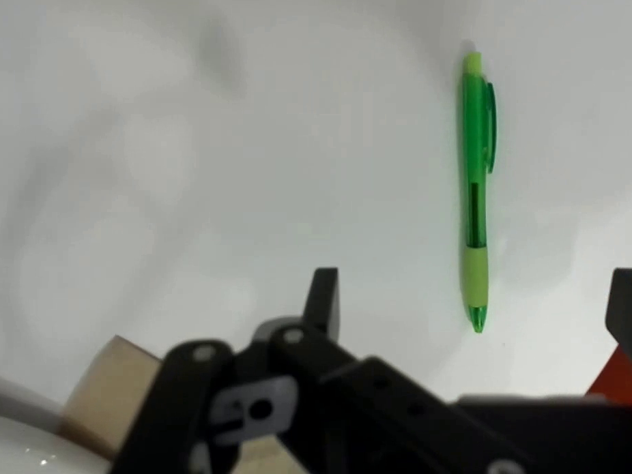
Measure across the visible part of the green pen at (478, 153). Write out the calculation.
True size ≈ 14.2 cm
Edges: (478, 332), (479, 53)
Size in the image = √((479 − 478)² + (332 − 53)²) = 279 px
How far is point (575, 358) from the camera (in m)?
0.283
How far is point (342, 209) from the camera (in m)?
0.247
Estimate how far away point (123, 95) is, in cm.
22.5
